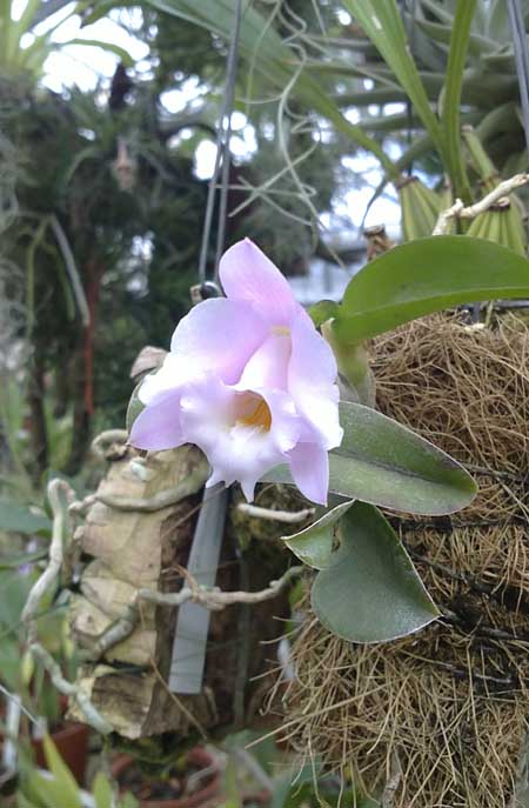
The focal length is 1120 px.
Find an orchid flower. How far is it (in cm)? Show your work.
Pixel: (246, 382)
Edge pixels: (229, 248), (250, 500)
Apparent size = sqrt((250 - 229)^2 + (500 - 248)^2) = 253 px
Real size ≈ 9.8 cm
Depth = focal length * real size / apparent size = 1120 * 9.8 / 253 = 43.4 cm
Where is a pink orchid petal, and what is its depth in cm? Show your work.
Pixel: (314, 381)
Edge pixels: (300, 318), (330, 448)
Apparent size = sqrt((330 - 300)^2 + (448 - 318)^2) = 133 px
Real size ≈ 5.0 cm
Depth = focal length * real size / apparent size = 1120 * 5.0 / 133 = 42.1 cm
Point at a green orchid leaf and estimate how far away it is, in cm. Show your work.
Pixel: (390, 467)
Edge pixels: (273, 469), (475, 491)
Apparent size = sqrt((475 - 273)^2 + (491 - 469)^2) = 203 px
Real size ≈ 8.8 cm
Depth = focal length * real size / apparent size = 1120 * 8.8 / 203 = 48.6 cm
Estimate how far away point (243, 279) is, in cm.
43.6
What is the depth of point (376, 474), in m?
0.478
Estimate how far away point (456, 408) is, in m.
0.576
